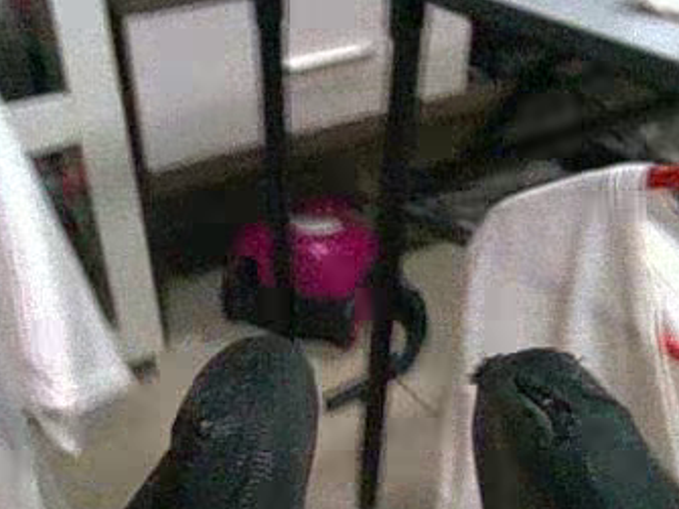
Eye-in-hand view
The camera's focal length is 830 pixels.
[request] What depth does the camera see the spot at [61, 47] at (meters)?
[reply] about 0.989 meters
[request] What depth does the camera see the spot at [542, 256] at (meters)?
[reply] about 0.414 meters
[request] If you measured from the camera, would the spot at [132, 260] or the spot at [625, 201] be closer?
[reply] the spot at [625, 201]
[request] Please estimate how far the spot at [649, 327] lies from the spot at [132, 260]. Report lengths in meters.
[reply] about 0.953 meters
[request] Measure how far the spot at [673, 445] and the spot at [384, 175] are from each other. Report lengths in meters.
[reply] about 0.516 meters
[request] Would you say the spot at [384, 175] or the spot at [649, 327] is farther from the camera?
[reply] the spot at [384, 175]
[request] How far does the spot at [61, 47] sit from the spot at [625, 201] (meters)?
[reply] about 0.796 meters
